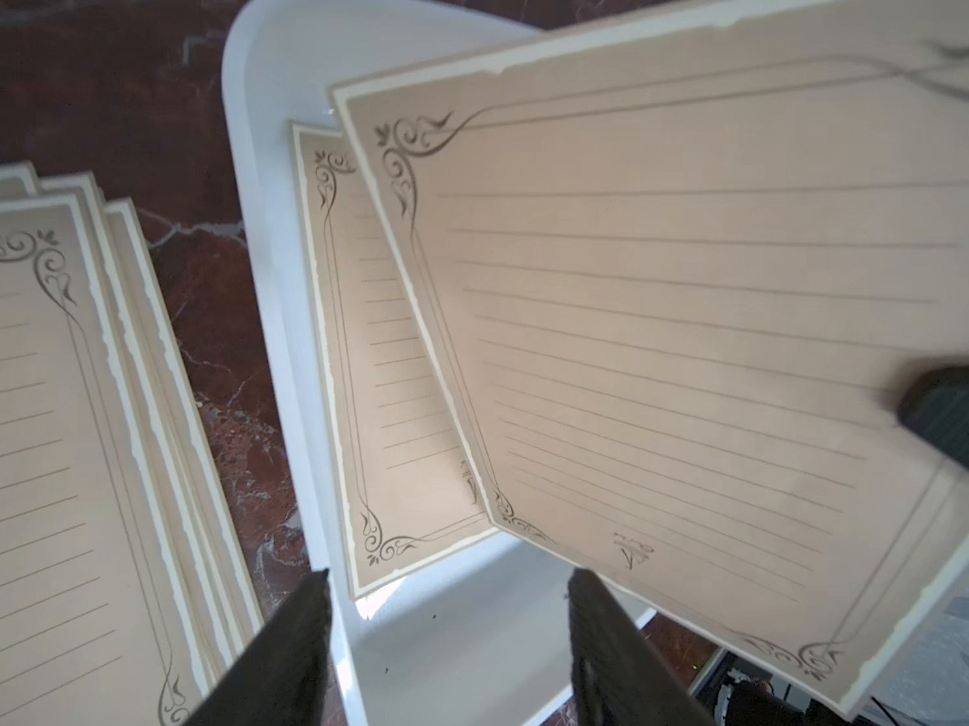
Estimate the vertical offset, in the gripper's own frame, from the end-effector axis to the paper @ (706, 224). Use centimeters. No need to be exact. 6 up
Tell me whether the paper @ (706, 224) is left or right of the end effector. right
How much farther forward along the approach axis is the paper @ (706, 224) than the fingertips? Use centimeters. No need to be exact. Digits only. 5
